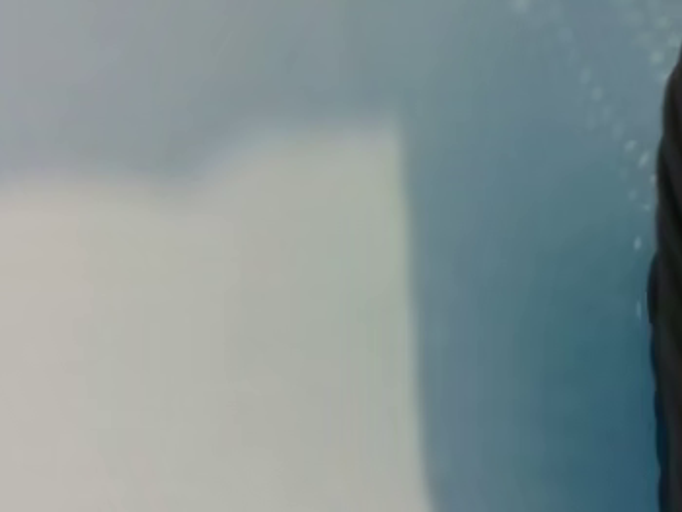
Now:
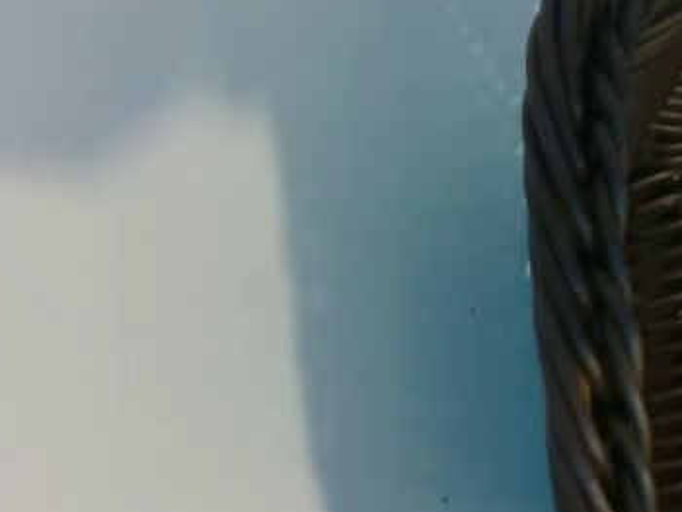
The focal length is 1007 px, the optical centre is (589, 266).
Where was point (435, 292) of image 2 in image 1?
[547, 330]
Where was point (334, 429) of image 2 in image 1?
[447, 460]
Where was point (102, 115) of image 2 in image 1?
[245, 155]
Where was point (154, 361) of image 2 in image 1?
[283, 389]
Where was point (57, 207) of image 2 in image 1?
[201, 241]
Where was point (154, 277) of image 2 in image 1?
[287, 309]
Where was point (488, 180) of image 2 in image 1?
[600, 221]
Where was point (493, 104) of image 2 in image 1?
[608, 148]
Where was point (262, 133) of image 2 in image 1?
[390, 174]
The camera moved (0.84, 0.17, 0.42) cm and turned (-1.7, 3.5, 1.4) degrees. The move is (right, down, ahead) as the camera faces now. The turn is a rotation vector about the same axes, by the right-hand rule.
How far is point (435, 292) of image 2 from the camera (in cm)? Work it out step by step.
In image 1: (547, 330)
Lens distortion: small
Without the rotation = (547, 330) rotated by (1.7, -3.5, -1.4) degrees = (486, 302)
Parallax in x = 486 - 435 = 51 px
Pixels from centre = 486 - 589 = -103 px
Depth = (focal length * move right - pixels from centre * move ahead) / parallax = (1007 * 0.84 - (-103) * 0.42) / 51 = (845.88 - (-43.26)) / 51 = 889.14 / 51 = 17.4 cm
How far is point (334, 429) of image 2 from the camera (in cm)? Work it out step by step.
In image 1: (447, 460)
Lens distortion: small
Without the rotation = (447, 460) rotated by (1.7, -3.5, -1.4) degrees = (389, 435)
Parallax in x = 389 - 334 = 55 px
Pixels from centre = 389 - 589 = -200 px
Depth = (focal length * move right - pixels from centre * move ahead) / parallax = (1007 * 0.84 - (-200) * 0.42) / 55 = (845.88 - (-84)) / 55 = 929.88 / 55 = 16.9 cm
